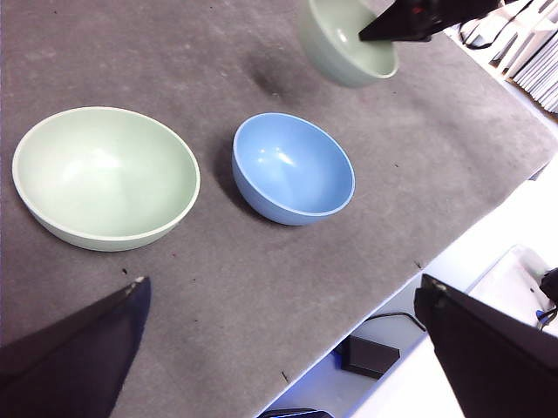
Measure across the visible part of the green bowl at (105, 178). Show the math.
Physical span ≈ 13.8 cm
Edges: (47, 118), (164, 235)
Span in pixels = √((164 − 47)² + (235 − 118)²) = 165 px
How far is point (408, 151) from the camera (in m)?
0.607
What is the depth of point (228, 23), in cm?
62.3
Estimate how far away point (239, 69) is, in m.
0.563
